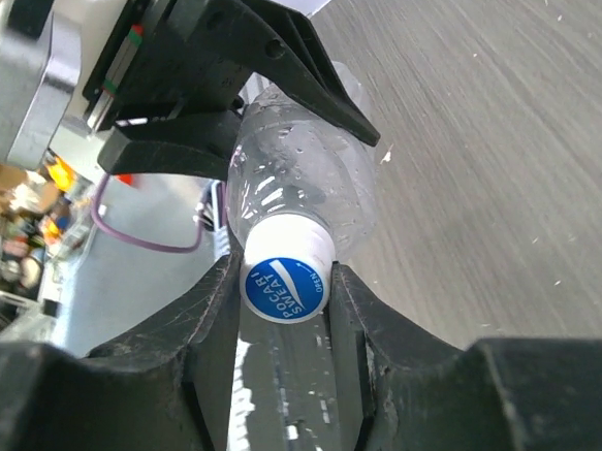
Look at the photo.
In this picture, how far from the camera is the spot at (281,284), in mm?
Roughly 136 mm.
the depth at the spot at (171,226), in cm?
It's 63.8 cm away.
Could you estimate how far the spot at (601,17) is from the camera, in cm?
Depth: 36.2 cm.
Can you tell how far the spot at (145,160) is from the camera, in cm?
It's about 19.5 cm away.
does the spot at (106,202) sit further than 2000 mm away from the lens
no
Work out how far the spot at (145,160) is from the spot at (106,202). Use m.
roughly 0.683 m
